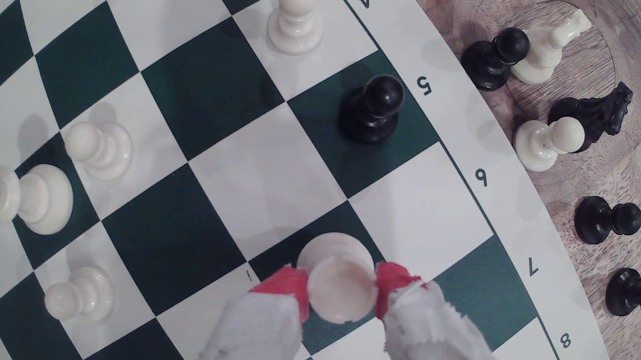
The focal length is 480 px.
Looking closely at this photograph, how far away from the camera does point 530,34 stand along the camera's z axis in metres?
0.145

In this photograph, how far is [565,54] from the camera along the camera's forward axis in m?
0.164

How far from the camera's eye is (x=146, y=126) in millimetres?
149

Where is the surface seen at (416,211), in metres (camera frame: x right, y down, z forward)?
(0.031, 0.010, 0.152)

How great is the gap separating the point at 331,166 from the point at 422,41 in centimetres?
5.5

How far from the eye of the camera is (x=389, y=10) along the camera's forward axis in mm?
159

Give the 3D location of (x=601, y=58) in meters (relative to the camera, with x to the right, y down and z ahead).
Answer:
(0.120, -0.053, 0.165)

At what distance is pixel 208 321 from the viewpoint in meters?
0.144

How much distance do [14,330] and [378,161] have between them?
6.01 inches

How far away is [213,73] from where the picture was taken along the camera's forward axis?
15.2 cm

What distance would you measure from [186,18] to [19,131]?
0.078 meters

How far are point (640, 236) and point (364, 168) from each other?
0.125 m

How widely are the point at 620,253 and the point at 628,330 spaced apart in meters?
0.037

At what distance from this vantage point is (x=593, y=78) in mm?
164

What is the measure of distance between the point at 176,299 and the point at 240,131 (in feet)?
0.191

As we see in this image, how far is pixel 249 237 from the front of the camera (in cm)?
14.7

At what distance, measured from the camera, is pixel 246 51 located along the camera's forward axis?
0.154m

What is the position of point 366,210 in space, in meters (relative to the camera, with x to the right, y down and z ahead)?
(0.014, 0.010, 0.151)
